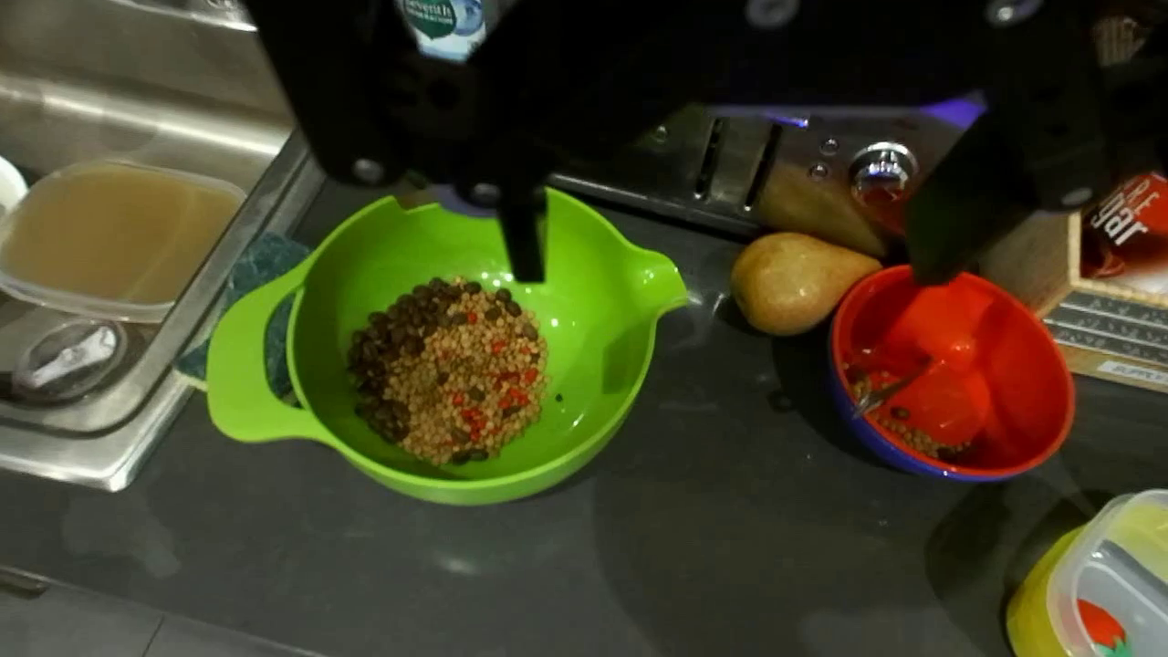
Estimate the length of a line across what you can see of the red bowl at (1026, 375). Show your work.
Physical span: about 13.2 cm
Edge pixels: (829, 359), (1073, 390)
Span in the image = sqrt((1073 - 829)^2 + (390 - 359)^2) = 246 px
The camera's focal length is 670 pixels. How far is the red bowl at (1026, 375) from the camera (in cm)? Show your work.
Distance = focal length * physical span / span in the image = 670 * 13.2 / 246 = 36.0 cm
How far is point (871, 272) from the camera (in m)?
0.413
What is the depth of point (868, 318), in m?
0.409
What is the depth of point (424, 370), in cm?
37.3
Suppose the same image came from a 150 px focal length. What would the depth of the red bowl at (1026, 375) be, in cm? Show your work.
Distance = focal length * physical span / span in the image = 150 * 13.2 / 246 = 8.0 cm
